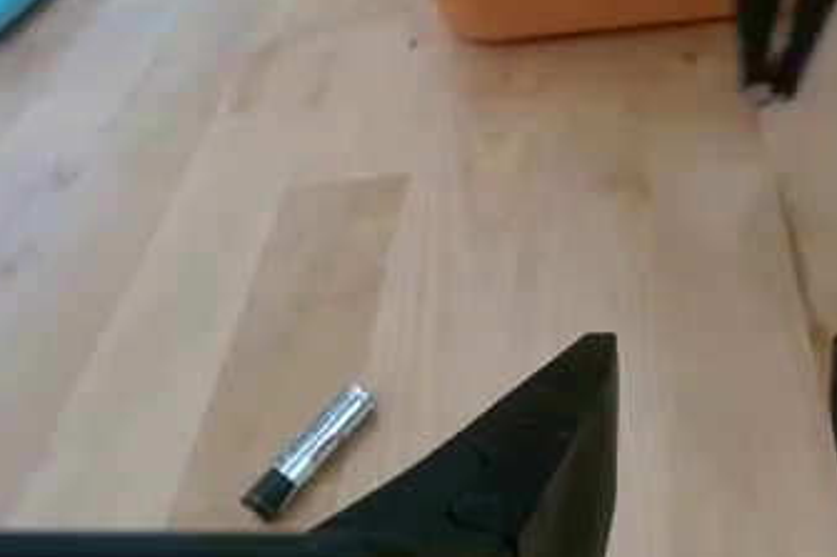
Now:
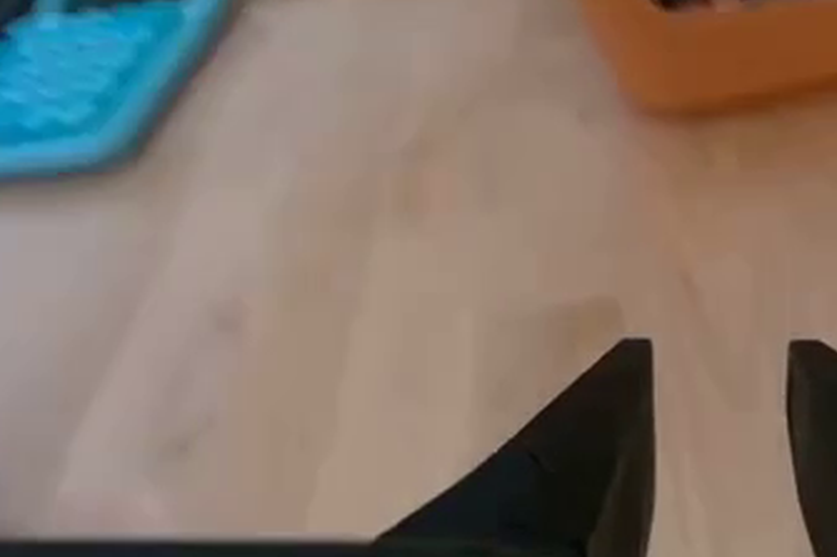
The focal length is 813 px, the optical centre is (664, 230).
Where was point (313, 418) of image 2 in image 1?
[127, 255]
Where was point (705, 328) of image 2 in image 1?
[472, 202]
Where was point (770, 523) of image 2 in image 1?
[486, 339]
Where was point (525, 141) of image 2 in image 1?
[359, 55]
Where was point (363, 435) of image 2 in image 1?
[168, 269]
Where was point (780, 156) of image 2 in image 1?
[568, 80]
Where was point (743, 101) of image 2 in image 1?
[549, 36]
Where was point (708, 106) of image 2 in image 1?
[519, 38]
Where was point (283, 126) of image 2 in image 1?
[147, 30]
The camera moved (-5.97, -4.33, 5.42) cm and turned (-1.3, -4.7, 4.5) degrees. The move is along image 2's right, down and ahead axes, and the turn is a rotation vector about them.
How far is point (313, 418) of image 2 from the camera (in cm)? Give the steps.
Same point in image 1: (127, 255)
Lens distortion: small
Without the rotation = (127, 255) rotated by (1.3, 4.7, -4.5) degrees = (221, 273)
Disparity in y = 273 - 418 = -145 px
Pixels from centre = 273 - 230 = 43 px
Depth = (focal length × move down - pixels from centre × move ahead) / disparity = (813 × (-4.33) - 43 × 5.42) / (-145) = (-3520.29 - 233.06) / (-145) = -3753.35 / (-145) = 25.9 cm
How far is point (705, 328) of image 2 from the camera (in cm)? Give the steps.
Same point in image 1: (472, 202)
Lens distortion: small
Without the rotation = (472, 202) rotated by (1.3, 4.7, -4.5) degrees = (539, 196)
Disparity in x = 539 - 705 = -166 px
Pixels from centre = 539 - 664 = -125 px
Depth = (focal length × move right - pixels from centre × move ahead) / disparity = (813 × (-5.97) - (-125) × 5.42) / (-166) = (-4853.61 - (-677.5)) / (-166) = -4176.11 / (-166) = 25.2 cm
